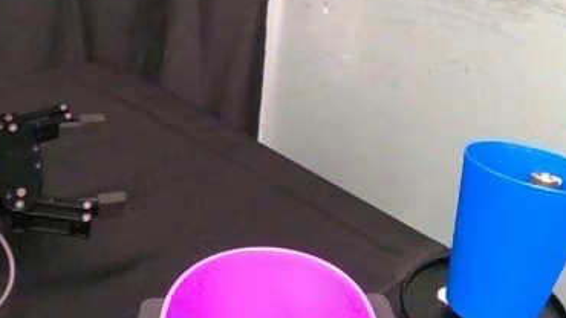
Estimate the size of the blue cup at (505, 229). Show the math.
True span ~ 9.3 cm
Edge pixels: (462, 316), (544, 151)
Span in pixels = sqrt((544 - 462)**2 + (316 - 151)**2) = 184 px
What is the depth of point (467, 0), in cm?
75.2
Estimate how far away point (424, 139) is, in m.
0.861
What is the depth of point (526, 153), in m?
0.307
